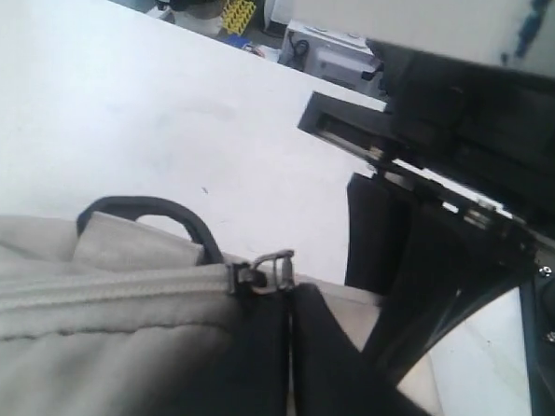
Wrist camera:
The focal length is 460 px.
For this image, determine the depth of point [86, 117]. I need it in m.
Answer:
Its depth is about 0.490 m.
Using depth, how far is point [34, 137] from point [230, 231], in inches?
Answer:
8.5 in
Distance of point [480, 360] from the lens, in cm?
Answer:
38.0 cm, roughly.
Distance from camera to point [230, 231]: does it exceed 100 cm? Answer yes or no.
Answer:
No
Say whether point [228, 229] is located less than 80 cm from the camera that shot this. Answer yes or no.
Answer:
Yes
